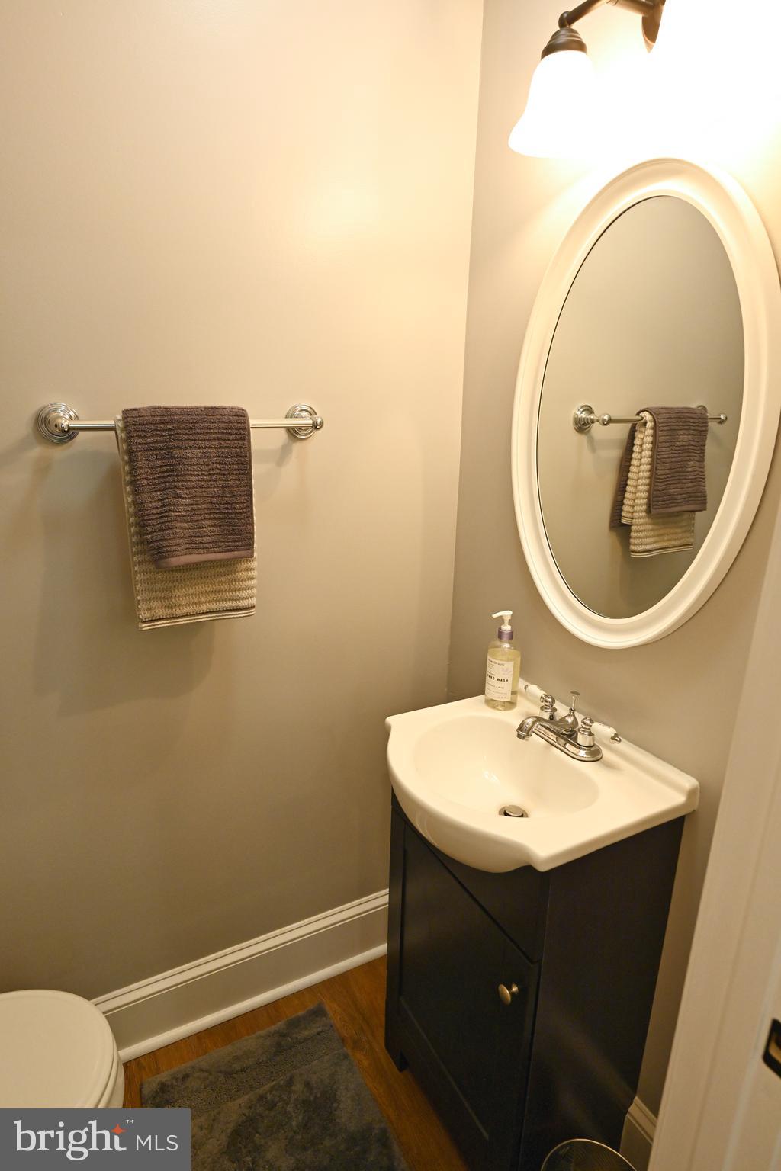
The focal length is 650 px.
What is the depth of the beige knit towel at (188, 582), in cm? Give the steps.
Edge pixels: (121, 419), (143, 631)
Actual size ≈ 40.3 cm
Size in the image = sqrt((143 - 121)^2 + (631 - 419)^2) = 213 px
Depth = focal length * actual size / size in the image = 650 * 40.3 / 213 = 123.0 cm
